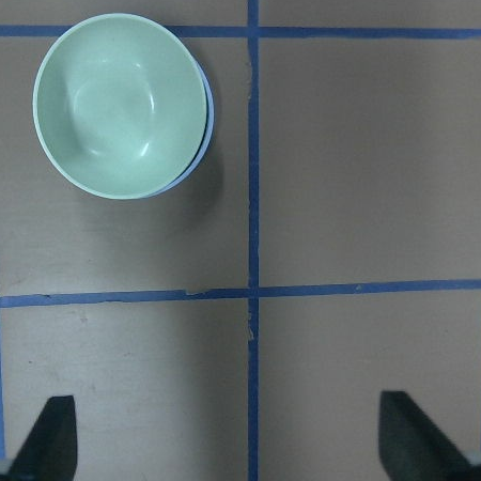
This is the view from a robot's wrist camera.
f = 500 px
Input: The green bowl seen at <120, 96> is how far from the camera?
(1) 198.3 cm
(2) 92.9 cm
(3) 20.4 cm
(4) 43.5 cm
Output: 4
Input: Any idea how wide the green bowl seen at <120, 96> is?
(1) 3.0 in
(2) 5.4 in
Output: 2
